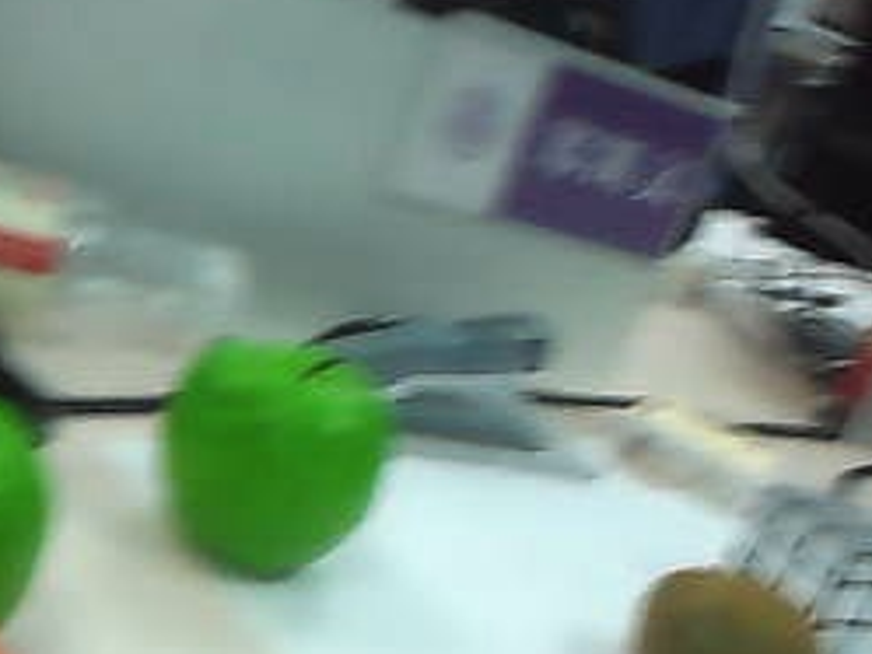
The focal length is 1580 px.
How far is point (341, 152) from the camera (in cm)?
74.3
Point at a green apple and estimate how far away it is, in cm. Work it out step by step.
Pixel: (278, 431)
Edge pixels: (278, 344), (278, 575)
Size in pixels = 575 - 344 = 231 px
Physical size ~ 8.0 cm
Distance from the camera = focal length * physical size / size in pixels = 1580 * 8.0 / 231 = 54.7 cm
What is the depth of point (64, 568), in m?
0.517
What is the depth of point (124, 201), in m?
0.715
